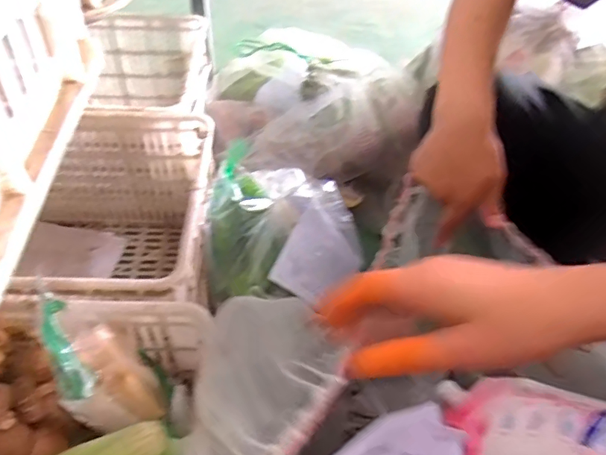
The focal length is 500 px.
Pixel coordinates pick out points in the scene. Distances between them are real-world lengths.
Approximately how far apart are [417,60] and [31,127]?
1.02 metres

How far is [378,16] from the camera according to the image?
1613mm

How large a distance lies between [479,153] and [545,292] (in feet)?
1.07

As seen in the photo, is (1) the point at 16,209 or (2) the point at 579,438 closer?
(1) the point at 16,209

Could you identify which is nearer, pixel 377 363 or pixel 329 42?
pixel 377 363

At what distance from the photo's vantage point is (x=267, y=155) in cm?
93.0

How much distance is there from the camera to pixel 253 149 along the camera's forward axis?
92.1 centimetres

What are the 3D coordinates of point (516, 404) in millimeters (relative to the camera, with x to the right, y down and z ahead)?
(243, 203, 589)

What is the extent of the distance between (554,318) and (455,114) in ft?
1.13

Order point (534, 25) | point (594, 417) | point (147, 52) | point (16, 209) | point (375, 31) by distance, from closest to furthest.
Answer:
point (16, 209)
point (594, 417)
point (534, 25)
point (147, 52)
point (375, 31)

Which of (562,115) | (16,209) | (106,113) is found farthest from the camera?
(106,113)

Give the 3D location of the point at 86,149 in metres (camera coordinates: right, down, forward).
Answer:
(-0.365, -0.132, 0.825)

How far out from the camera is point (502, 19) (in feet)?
1.81

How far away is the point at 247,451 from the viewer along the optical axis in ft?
1.22

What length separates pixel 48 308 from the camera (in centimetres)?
51.0

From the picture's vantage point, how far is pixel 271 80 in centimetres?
101.0

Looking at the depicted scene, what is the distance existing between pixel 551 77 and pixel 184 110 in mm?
645

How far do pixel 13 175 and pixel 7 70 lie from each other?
4.0 cm

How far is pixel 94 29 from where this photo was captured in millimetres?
998

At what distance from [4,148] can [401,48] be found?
145.3 cm

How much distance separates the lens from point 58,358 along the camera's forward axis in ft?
1.44

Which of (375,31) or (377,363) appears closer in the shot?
(377,363)

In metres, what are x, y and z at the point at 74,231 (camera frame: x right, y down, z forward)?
(-0.452, 0.008, 0.963)
